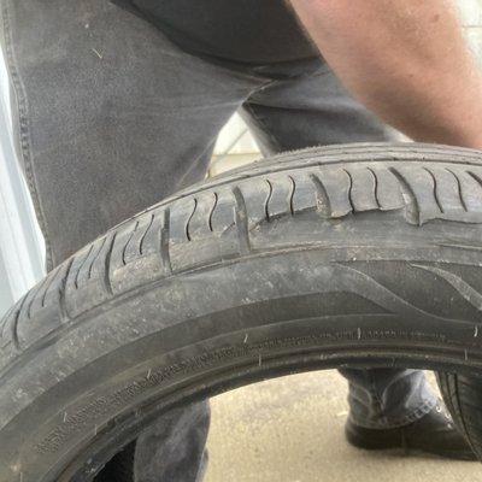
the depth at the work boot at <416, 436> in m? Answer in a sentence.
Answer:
The depth is 2.28 m.
